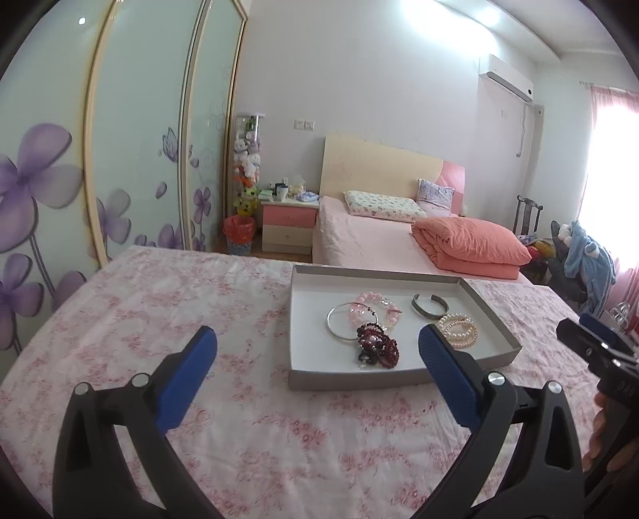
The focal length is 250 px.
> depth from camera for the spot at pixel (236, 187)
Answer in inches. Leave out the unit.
78.0
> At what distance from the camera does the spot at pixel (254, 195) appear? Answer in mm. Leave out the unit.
1988
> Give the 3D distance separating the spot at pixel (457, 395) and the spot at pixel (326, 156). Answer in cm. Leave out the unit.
218.1
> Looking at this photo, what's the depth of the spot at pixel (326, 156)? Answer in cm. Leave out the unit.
202.4
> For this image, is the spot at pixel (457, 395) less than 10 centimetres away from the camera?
yes
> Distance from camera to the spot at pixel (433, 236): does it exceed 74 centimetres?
yes
